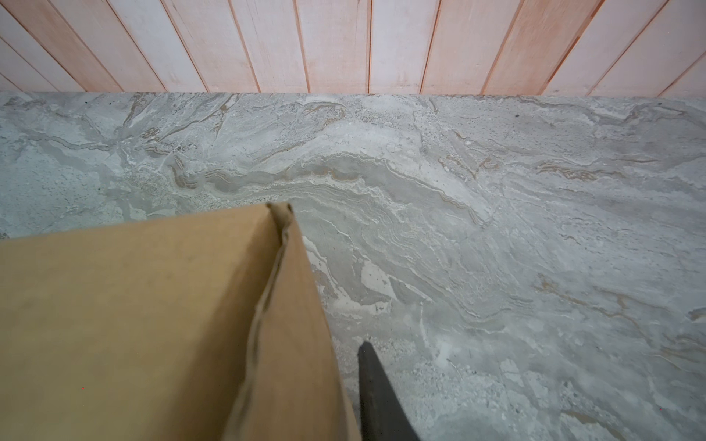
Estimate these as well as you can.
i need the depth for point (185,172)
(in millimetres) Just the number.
280

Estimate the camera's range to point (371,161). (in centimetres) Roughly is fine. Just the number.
26

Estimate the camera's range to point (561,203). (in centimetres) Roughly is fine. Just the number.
23

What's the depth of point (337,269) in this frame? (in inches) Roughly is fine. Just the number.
9

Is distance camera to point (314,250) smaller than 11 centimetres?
no

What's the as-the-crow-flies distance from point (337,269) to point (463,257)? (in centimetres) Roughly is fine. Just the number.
11

